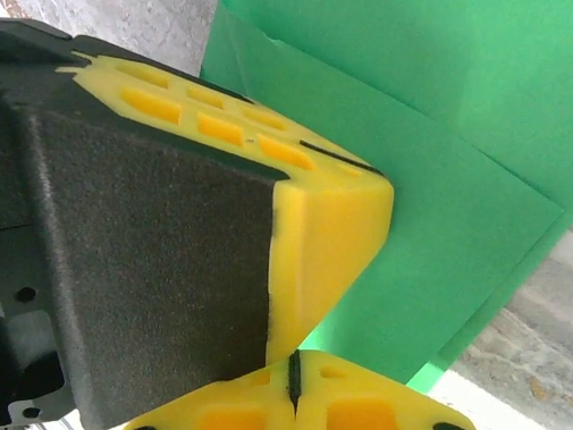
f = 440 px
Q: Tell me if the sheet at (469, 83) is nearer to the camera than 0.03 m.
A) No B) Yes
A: A
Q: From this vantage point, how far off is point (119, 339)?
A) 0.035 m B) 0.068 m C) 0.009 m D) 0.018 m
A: B
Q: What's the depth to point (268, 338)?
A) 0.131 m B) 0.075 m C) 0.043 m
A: B
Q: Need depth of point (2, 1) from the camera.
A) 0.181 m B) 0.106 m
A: A
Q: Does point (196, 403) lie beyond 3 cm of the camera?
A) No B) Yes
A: B
